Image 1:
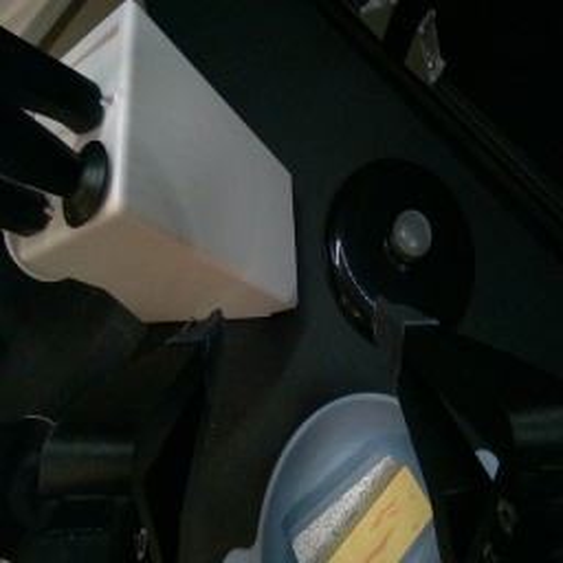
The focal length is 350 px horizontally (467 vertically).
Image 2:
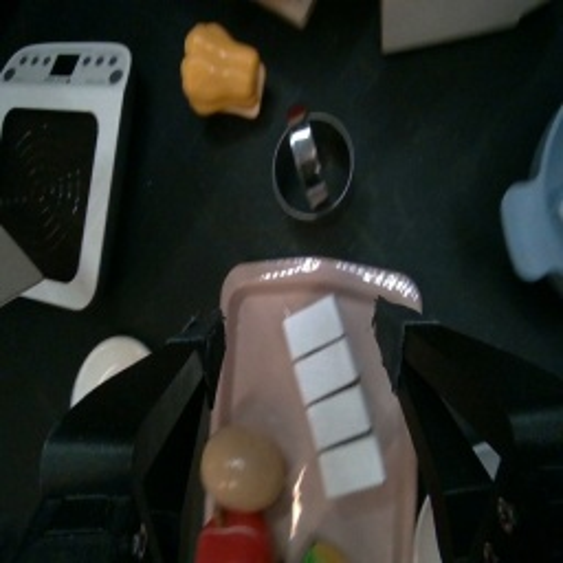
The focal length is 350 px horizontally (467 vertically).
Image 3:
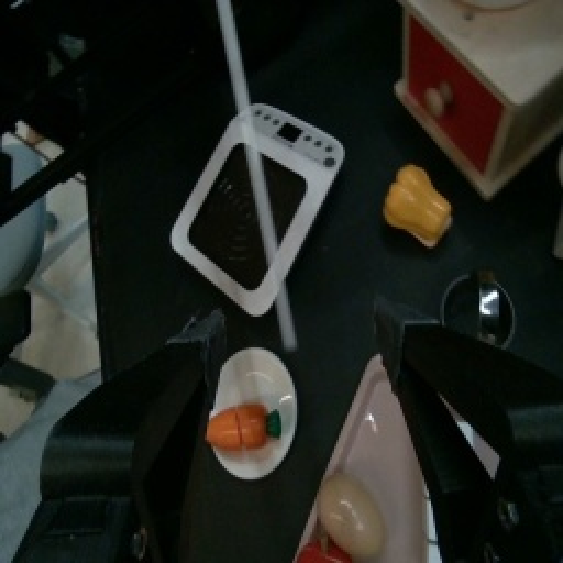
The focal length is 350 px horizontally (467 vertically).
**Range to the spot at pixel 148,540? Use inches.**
3.1in

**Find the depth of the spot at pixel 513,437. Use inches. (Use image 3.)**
2.8in

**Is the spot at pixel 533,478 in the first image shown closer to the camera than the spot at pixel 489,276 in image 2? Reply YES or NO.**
YES

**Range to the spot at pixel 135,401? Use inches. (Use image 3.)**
3.2in

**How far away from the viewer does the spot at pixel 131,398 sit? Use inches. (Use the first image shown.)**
3.2in

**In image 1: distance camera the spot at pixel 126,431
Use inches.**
2.8in

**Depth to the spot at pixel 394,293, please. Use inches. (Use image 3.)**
13.1in

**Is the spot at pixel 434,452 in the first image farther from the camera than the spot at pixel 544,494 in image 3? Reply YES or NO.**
YES

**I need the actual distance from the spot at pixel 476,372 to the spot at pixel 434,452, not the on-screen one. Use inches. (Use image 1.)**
1.2in

